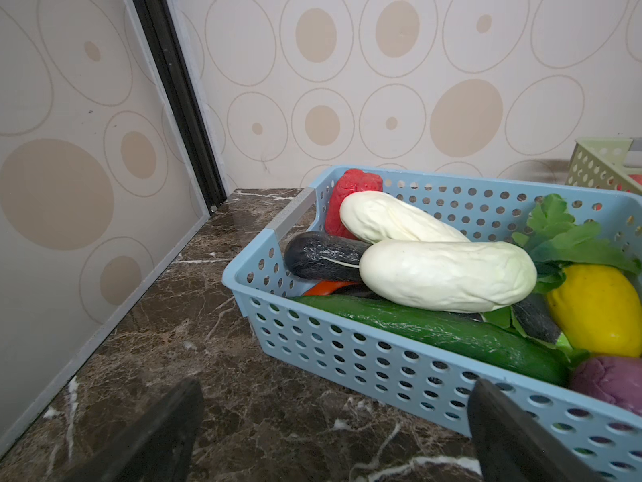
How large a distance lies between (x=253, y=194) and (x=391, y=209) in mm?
315

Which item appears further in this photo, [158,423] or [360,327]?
[360,327]

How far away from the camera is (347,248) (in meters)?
0.220

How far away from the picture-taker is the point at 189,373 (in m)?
0.229

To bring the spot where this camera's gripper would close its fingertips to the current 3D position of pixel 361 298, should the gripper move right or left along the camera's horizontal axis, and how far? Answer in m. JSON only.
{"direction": "right", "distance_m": 0.025}

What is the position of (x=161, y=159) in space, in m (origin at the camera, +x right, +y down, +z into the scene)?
(-0.242, -0.115, 0.422)

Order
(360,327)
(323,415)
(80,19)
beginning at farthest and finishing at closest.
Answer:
(80,19)
(323,415)
(360,327)

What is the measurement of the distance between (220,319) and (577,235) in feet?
1.030

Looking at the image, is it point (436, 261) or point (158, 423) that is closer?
point (158, 423)

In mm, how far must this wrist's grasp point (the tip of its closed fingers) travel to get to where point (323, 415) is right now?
116

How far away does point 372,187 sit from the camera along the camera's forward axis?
0.270 metres

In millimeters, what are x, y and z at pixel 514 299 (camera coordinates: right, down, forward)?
(130, 36, 173)

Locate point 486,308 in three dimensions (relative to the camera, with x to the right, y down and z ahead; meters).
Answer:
(0.113, 0.043, 0.176)

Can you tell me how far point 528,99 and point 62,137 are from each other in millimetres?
582

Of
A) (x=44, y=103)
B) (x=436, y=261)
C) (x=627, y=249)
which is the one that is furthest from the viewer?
(x=44, y=103)

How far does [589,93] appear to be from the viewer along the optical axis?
361 mm

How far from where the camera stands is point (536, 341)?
172mm

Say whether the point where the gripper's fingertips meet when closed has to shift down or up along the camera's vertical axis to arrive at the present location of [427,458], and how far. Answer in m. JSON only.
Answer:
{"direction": "down", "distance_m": 0.075}

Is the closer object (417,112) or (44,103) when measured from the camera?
(44,103)

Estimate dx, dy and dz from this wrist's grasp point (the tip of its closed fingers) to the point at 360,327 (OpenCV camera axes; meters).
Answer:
(0.017, -0.008, 0.047)

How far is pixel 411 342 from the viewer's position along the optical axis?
0.132 metres

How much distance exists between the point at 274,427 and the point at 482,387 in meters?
0.154

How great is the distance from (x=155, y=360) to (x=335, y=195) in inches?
8.60

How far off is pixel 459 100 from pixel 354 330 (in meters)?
0.396

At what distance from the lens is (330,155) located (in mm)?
464

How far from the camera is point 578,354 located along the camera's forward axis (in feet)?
0.552

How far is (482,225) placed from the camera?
11.26 inches
